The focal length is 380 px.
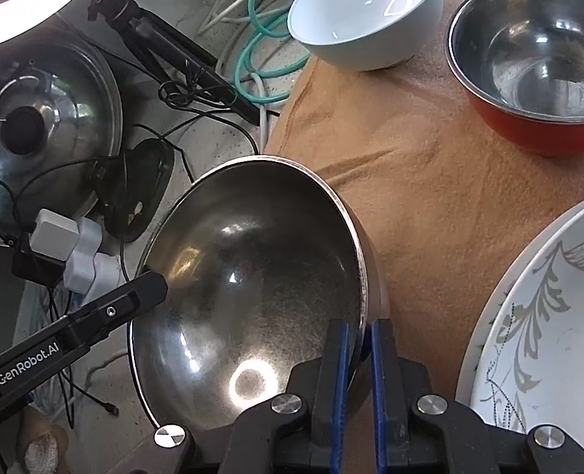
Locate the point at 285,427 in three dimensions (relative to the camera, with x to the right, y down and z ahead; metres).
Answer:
(-0.003, 0.041, 0.074)

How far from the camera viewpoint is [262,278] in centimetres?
19.9

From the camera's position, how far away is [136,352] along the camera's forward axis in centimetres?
19.0

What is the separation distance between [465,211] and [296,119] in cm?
14.2

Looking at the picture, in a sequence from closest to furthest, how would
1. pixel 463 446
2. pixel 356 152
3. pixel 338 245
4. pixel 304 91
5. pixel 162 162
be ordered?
pixel 463 446 < pixel 338 245 < pixel 356 152 < pixel 304 91 < pixel 162 162

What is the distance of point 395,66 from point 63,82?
48.0cm

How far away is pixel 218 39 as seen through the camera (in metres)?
0.438

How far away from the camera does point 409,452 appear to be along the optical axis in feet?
0.216

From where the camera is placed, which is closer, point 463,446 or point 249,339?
point 463,446

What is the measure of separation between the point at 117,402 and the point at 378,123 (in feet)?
1.246

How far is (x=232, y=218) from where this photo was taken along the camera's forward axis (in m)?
0.203

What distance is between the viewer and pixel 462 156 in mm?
193

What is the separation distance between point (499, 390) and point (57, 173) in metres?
0.541

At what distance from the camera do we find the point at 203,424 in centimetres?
17.6

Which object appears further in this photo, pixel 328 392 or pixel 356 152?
pixel 356 152

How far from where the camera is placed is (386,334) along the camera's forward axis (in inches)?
4.24

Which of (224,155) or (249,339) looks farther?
(224,155)

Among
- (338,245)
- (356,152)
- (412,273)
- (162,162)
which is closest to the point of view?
(338,245)

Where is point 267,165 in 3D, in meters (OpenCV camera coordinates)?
(-0.012, -0.033, 0.172)

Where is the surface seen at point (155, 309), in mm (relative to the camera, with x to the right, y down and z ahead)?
(-80, 41, 205)

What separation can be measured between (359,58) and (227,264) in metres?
0.145

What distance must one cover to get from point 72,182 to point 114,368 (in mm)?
261

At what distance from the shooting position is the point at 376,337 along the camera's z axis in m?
0.107
